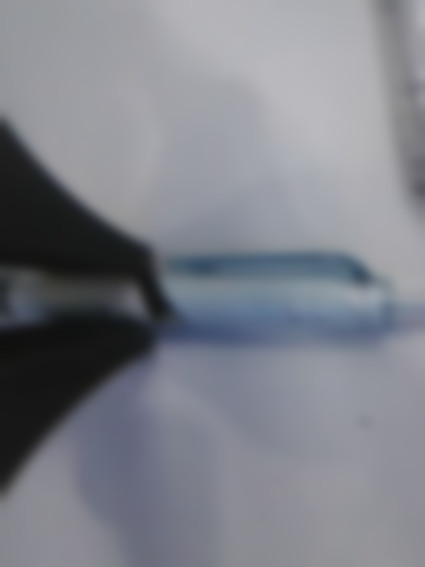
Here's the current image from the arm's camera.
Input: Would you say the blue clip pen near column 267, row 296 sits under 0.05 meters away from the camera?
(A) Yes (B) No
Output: (B)
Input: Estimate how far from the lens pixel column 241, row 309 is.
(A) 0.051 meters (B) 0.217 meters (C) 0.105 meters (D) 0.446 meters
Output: (C)
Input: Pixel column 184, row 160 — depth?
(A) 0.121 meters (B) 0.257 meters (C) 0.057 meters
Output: (A)
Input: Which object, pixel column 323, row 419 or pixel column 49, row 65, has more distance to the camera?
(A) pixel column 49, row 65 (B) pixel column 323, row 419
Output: (A)
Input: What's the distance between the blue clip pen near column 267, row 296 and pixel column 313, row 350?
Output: 0.016 meters.
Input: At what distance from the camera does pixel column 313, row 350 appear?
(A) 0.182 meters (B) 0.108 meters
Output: (B)
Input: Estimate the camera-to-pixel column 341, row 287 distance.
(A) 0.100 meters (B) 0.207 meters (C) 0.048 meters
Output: (A)
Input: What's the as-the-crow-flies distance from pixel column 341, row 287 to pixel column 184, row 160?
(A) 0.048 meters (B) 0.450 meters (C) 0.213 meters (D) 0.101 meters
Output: (A)
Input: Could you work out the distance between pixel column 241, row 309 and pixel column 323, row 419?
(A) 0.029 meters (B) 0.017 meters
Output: (A)
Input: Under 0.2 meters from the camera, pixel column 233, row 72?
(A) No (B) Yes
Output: (B)
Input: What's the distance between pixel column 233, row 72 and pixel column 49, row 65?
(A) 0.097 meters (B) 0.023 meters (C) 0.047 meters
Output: (C)
